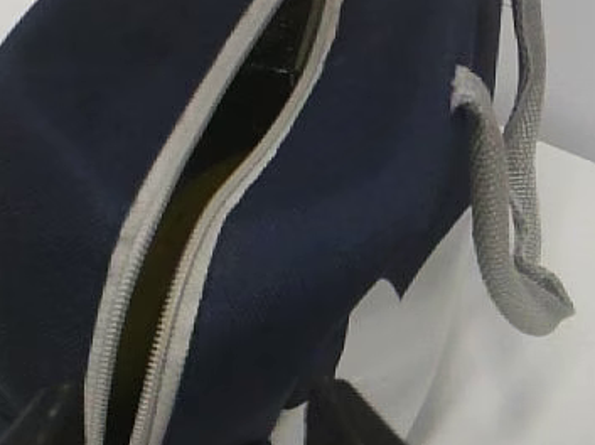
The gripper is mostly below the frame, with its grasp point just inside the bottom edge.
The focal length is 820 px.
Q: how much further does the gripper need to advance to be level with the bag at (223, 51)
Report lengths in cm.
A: Approx. 14.7 centimeters.
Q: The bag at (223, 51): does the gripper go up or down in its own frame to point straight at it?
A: Up.
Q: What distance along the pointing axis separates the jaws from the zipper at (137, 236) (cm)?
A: Approx. 8.8 centimeters.
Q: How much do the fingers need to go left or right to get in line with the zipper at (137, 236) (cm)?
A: Left by 1.2 centimeters.
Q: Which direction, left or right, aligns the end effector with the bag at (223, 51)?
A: Right.
